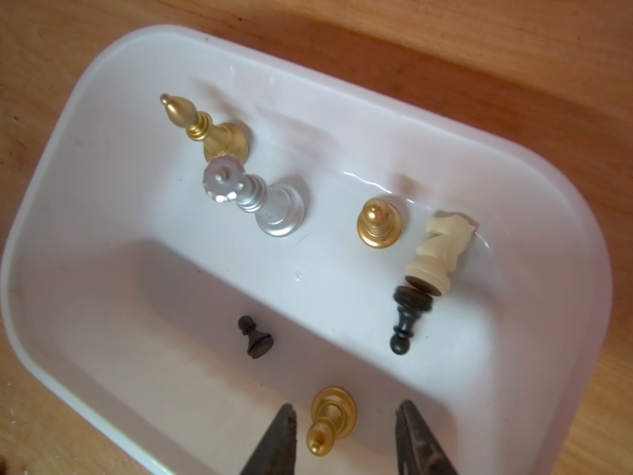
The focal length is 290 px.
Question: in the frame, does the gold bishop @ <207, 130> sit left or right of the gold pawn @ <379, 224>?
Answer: left

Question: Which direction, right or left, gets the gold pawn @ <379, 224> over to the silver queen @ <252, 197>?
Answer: left

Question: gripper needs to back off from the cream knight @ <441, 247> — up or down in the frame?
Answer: down

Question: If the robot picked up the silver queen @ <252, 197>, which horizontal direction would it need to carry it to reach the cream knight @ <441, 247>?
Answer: right

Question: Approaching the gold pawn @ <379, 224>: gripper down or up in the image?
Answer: up

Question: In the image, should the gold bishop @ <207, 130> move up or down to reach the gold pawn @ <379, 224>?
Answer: down

